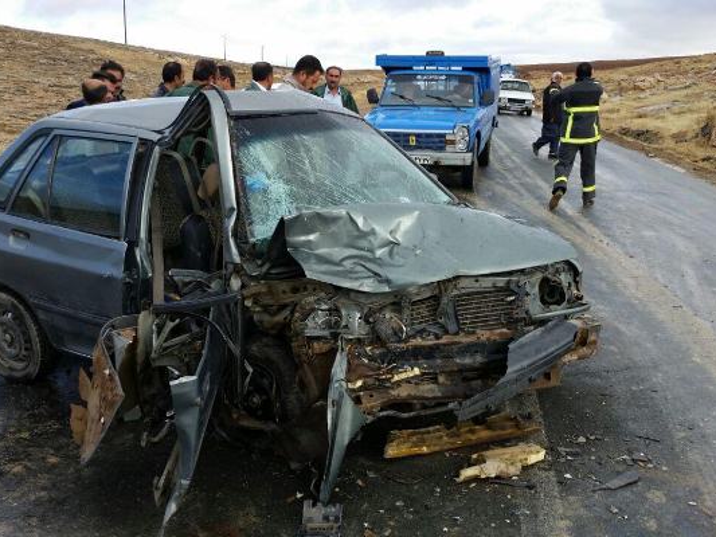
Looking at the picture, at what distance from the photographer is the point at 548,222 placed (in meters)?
8.95

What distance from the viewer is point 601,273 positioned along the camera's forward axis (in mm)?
6821

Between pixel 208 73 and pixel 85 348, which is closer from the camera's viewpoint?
pixel 85 348

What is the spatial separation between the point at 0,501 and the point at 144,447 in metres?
0.71

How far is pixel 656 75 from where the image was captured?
44.6 m

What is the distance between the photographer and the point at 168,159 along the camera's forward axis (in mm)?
4065

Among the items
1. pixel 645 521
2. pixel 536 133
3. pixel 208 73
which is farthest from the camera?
pixel 536 133

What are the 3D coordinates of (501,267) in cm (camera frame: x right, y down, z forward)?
(72, 0, 364)

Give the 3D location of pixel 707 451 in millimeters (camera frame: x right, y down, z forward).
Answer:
(1825, 958, 3736)

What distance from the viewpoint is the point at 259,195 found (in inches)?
152

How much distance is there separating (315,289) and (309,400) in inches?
20.9

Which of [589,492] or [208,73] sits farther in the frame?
[208,73]

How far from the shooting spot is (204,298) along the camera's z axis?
3.24 m

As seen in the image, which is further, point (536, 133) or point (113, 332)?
point (536, 133)

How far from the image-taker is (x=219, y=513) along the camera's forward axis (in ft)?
10.9

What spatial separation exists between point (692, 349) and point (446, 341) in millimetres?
2450

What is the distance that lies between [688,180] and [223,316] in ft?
37.6

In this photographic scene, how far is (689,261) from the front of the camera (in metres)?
7.24

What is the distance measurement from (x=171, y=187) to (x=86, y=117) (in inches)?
34.5

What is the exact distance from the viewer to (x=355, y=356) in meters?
3.43

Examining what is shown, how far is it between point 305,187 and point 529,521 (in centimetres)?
210

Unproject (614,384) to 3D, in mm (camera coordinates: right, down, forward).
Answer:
(1612, 730, 4514)

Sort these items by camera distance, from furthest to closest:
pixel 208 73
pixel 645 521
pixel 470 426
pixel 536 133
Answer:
pixel 536 133 → pixel 208 73 → pixel 470 426 → pixel 645 521
